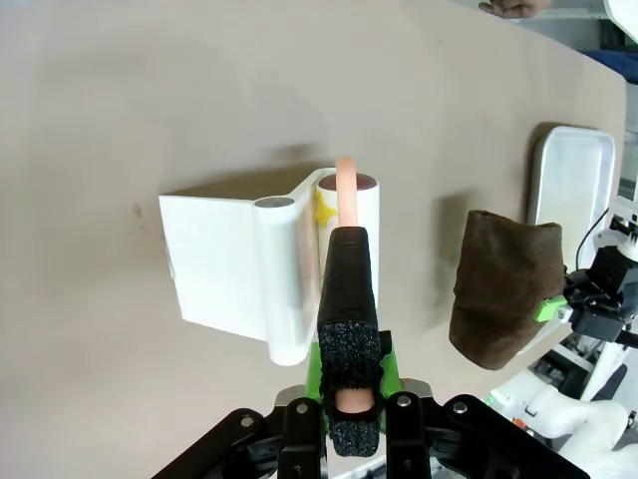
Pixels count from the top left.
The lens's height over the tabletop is 26.3 centimetres.
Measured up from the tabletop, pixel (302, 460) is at 21.1 centimetres.
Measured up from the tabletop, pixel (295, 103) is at 0.0 centimetres.
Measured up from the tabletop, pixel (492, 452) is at 23.5 centimetres.
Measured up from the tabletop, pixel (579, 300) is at 13.8 centimetres.
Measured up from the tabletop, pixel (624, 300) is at 17.7 centimetres.
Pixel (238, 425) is 19.2 centimetres above the tabletop.
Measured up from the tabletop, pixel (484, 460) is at 23.4 centimetres.
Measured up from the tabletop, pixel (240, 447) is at 19.8 centimetres.
